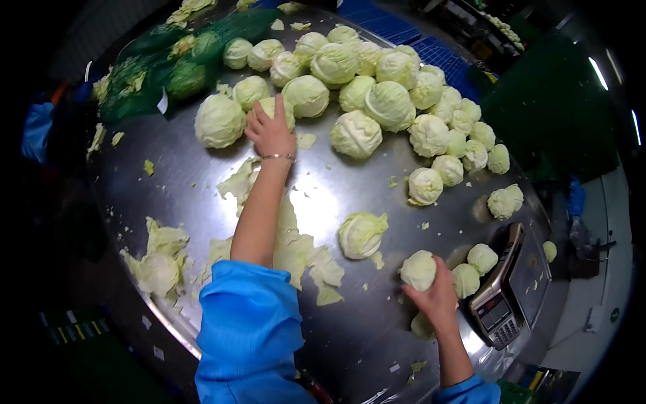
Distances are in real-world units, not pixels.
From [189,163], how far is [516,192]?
3.205ft

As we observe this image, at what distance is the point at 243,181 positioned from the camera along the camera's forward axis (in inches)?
16.17

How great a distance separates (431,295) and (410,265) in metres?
0.077

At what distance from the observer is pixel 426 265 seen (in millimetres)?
360

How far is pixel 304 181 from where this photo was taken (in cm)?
45.4

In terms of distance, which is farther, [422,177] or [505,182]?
[505,182]

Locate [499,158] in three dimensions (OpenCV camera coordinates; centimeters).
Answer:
(55.9, -13.2, 51.3)

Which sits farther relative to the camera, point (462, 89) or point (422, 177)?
point (462, 89)

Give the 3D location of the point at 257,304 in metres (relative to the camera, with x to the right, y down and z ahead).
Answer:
(-0.064, 0.092, 0.155)

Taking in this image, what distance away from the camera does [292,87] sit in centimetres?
40.9

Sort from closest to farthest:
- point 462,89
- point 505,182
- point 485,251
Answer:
1. point 485,251
2. point 505,182
3. point 462,89

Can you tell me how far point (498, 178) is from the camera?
59.5 centimetres

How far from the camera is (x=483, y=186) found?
57.0 centimetres

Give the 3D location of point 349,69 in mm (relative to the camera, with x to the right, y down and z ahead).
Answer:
(38, -281, 391)

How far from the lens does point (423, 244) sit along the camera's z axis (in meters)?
0.470

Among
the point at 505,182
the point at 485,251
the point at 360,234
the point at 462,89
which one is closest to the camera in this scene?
the point at 360,234

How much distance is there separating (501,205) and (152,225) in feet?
3.190

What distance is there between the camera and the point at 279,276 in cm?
21.9

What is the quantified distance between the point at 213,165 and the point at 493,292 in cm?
79.9

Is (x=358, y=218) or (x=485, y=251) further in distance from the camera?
(x=485, y=251)

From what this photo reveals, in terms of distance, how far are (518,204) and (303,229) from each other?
719 mm

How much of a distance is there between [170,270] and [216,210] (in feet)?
0.595

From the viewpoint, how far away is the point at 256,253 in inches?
9.35
